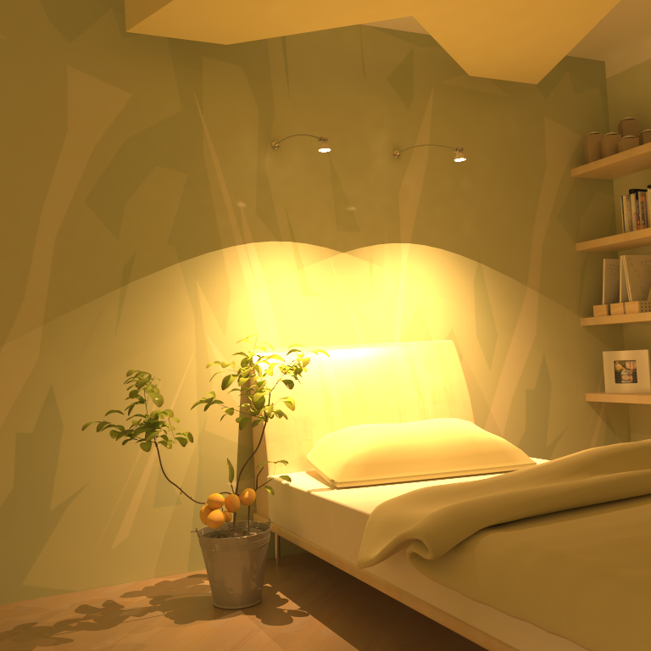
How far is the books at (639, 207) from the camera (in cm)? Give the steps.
Endpoints: (637, 189), (638, 229)
True size ~ 20.4 cm
Size in the image = sqrt((638 - 637)**2 + (229 - 189)**2) = 40 px
Focal length ~ 750 px
Distance from the camera = focal length * true size / size in the image = 750 * 20.4 / 40 = 382.5 cm
